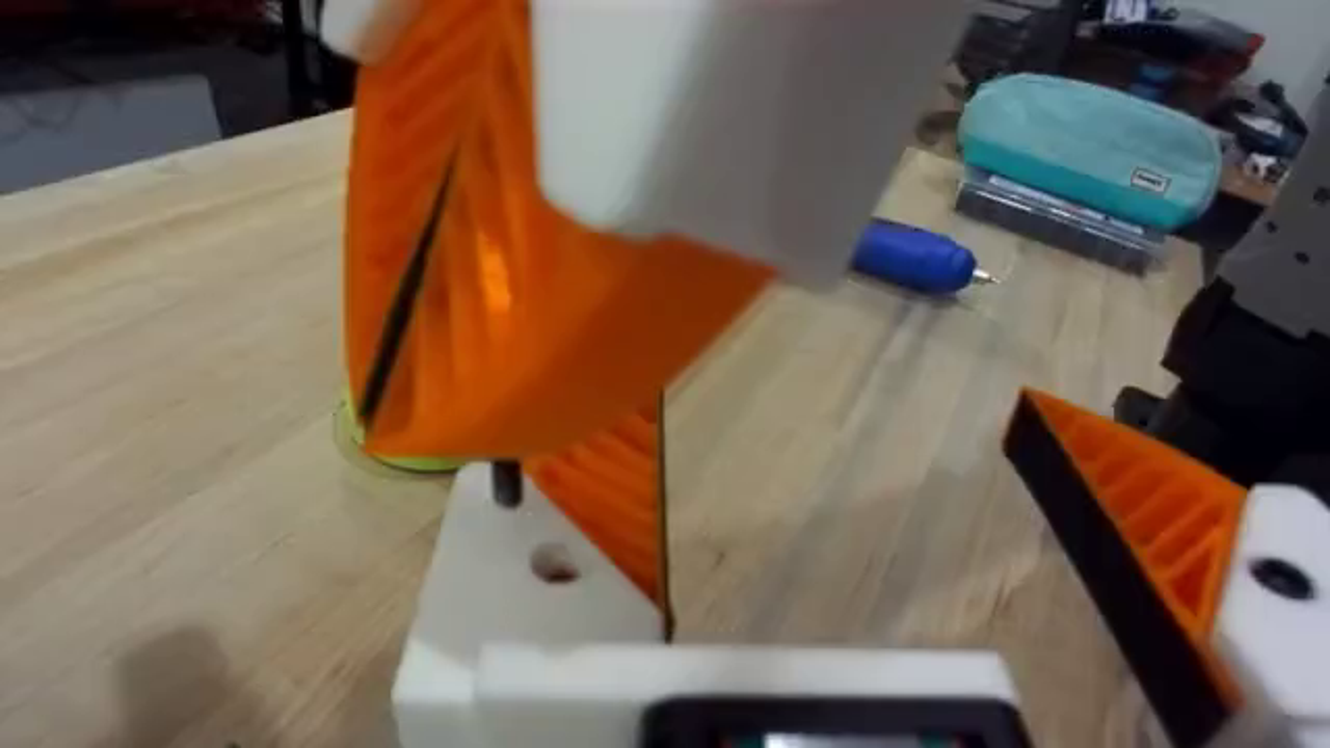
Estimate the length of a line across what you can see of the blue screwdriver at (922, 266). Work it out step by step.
Actual size ≈ 4.7 cm
Endpoints: (915, 290), (934, 233)
Apparent size = √((934 - 915)² + (290 - 233)²) = 60 px
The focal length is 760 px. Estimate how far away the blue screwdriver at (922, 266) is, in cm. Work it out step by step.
Depth = focal length × actual size / apparent size = 760 × 4.7 / 60 = 59.5 cm
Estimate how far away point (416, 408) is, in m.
0.113
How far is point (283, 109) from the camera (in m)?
2.734
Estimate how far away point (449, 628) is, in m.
0.109
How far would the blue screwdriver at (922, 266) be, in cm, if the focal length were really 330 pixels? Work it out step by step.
Depth = focal length × actual size / apparent size = 330 × 4.7 / 60 = 25.9 cm
